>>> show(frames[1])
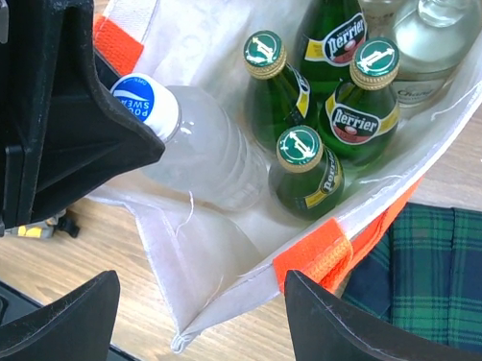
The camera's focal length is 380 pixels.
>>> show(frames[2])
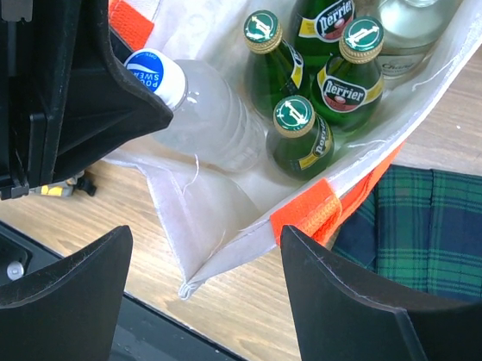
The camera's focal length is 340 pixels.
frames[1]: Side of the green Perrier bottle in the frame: right.
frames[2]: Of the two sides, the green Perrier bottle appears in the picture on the right.
